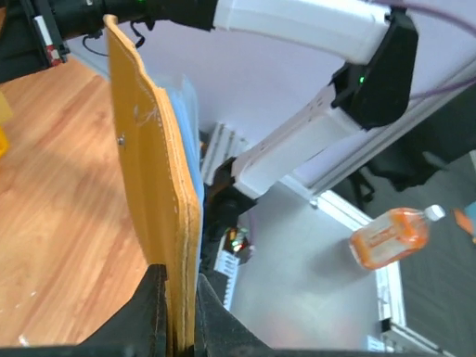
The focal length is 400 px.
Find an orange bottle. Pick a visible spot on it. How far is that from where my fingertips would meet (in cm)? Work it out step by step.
Where the fingertips would meet: at (182, 276), depth ≈ 14.9 cm
Orange bottle: at (394, 235), depth ≈ 86.4 cm
Forward = object depth − fingertip depth = 86.4 − 14.9 = 71.5 cm
Right of the fingertips ≈ 45.7 cm
Down from the fingertips ≈ 0.2 cm
Total distance = √(forward² + right² + down²) = √(71.5² + 45.7² + 0.2²) = 84.9 cm
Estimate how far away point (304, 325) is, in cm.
75.8
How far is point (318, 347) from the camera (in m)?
0.748
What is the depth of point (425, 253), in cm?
288.7
